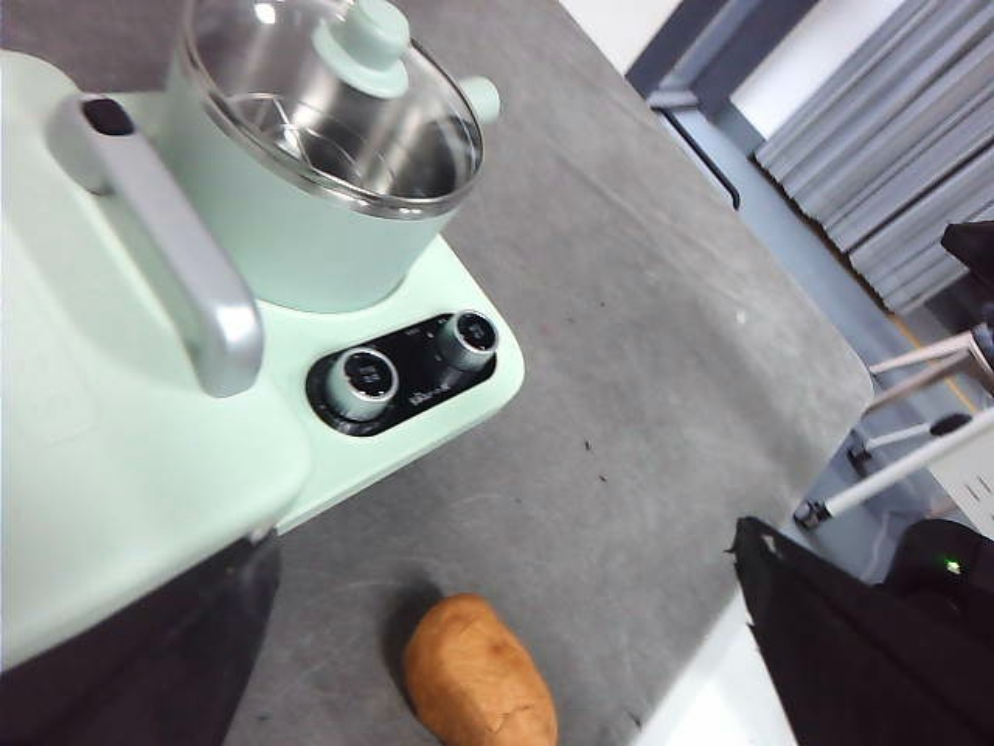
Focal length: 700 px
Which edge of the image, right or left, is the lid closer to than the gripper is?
left
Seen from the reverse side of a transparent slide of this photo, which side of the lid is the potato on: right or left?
left
